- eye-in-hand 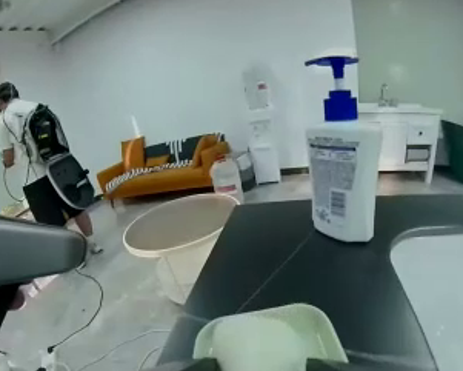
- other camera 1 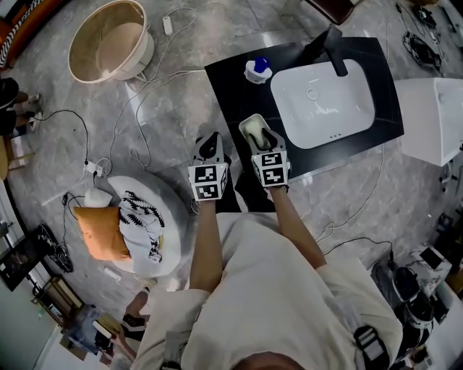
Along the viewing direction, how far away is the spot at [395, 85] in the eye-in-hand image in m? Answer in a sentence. The spot at [395, 85] in the eye-in-hand image sits about 2.2 meters away.
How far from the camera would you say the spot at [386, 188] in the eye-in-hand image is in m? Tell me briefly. I'd say 2.0 meters.
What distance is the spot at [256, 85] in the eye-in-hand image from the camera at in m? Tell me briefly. Its depth is about 2.5 meters.
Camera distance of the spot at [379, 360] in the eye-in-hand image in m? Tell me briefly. 0.1 meters.
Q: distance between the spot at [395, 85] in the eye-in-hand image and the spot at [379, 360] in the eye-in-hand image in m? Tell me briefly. About 3.0 meters apart.
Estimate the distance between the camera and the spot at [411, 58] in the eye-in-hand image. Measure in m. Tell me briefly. Its depth is about 2.1 meters.
